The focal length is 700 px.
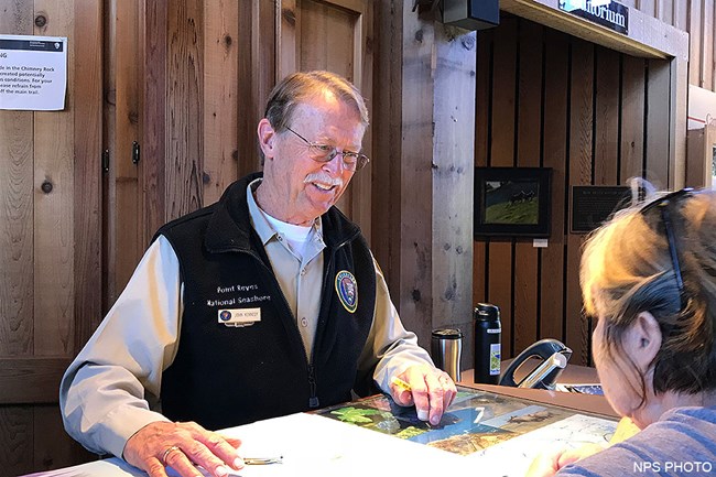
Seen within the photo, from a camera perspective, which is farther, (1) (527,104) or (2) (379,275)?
(1) (527,104)

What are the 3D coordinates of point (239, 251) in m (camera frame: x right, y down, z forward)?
(-0.32, 0.04, 1.88)

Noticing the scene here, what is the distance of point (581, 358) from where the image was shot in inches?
219

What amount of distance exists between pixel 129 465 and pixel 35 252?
1253mm

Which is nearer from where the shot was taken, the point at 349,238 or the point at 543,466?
the point at 543,466

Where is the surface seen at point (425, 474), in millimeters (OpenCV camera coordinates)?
(120, 416, 1236)

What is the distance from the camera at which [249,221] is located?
199 cm

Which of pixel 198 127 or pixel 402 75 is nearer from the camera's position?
pixel 198 127

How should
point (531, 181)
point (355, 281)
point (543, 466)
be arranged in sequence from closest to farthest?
point (543, 466) → point (355, 281) → point (531, 181)

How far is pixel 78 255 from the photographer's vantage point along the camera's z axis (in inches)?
94.0

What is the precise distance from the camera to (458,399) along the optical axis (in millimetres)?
1796

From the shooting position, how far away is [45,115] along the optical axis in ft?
7.74

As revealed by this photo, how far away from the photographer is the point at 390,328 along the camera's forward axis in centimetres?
221

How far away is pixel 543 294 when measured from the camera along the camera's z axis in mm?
5730

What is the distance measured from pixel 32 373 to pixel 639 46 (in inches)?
169

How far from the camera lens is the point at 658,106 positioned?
5.31 meters

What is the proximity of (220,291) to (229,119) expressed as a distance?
96 cm

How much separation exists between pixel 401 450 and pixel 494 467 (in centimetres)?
19

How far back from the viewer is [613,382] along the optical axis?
3.40 feet

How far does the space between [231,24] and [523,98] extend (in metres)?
3.72

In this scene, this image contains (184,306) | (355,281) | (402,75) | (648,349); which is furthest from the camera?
(402,75)

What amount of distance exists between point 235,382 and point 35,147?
3.73ft

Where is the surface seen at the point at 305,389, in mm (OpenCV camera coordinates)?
(-143, 413, 1916)
